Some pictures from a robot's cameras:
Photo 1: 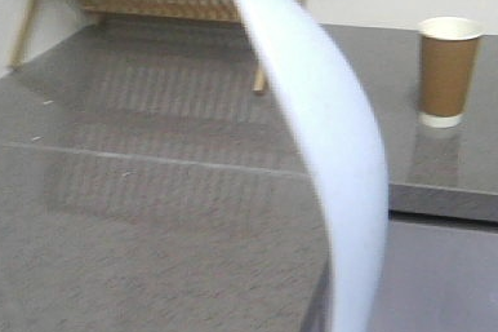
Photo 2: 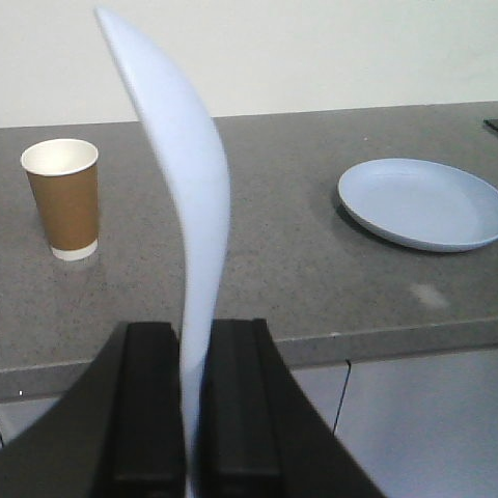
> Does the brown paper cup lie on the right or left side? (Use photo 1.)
right
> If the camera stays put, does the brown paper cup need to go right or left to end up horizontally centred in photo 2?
right
